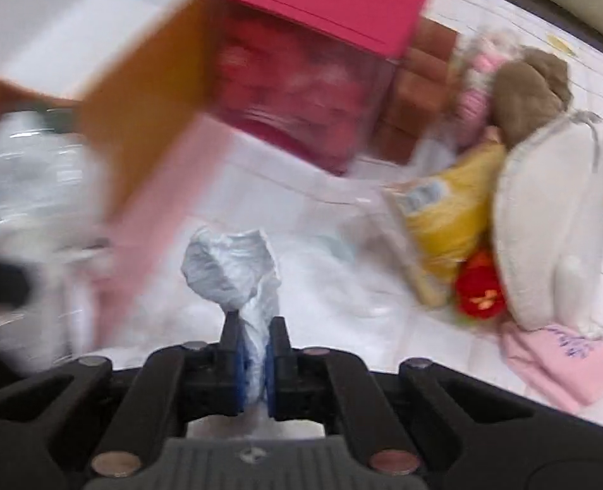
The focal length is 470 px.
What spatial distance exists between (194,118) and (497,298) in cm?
24.9

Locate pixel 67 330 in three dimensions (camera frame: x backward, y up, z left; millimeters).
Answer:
(-177, -37, 96)

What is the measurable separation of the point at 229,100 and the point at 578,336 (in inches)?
12.30

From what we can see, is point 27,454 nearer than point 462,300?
Yes

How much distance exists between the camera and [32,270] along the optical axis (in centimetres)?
15.6

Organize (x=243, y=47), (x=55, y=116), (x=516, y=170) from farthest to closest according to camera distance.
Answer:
1. (x=243, y=47)
2. (x=516, y=170)
3. (x=55, y=116)

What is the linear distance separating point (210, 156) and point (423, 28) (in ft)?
0.627

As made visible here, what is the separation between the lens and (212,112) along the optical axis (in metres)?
0.352

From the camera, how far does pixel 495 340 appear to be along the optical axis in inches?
11.80

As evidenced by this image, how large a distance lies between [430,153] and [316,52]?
0.451 ft

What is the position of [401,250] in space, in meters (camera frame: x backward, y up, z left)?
(-0.288, -0.003, -0.062)

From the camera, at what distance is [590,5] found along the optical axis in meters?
0.485

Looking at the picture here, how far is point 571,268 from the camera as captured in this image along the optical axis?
0.268 metres

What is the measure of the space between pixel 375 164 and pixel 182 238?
0.497 ft

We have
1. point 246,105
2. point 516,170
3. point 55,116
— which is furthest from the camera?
point 246,105

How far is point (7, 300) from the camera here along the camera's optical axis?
0.444 feet

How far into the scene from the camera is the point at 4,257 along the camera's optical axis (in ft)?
0.493

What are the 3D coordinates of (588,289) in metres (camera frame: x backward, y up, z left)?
(-0.282, -0.033, -0.199)

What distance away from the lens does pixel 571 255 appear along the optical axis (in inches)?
10.61

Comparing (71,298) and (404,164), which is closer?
(71,298)

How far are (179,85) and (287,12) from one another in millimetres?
88

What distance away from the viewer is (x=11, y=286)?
136mm

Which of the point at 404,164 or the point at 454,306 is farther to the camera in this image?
the point at 404,164
